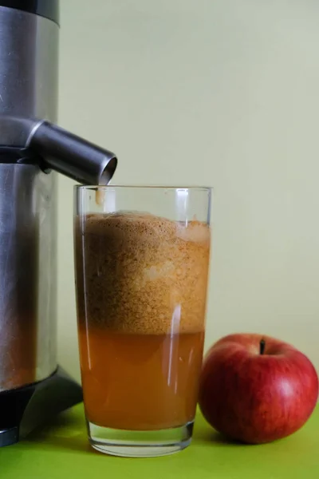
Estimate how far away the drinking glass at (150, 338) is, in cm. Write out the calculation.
Endpoints: (138, 185), (138, 458)
Real size: about 14.3 cm
Size in the image = 458 - 185 = 273 px
Focal length: about 1190 px
Depth = focal length * real size / size in the image = 1190 * 14.3 / 273 = 62.3 cm
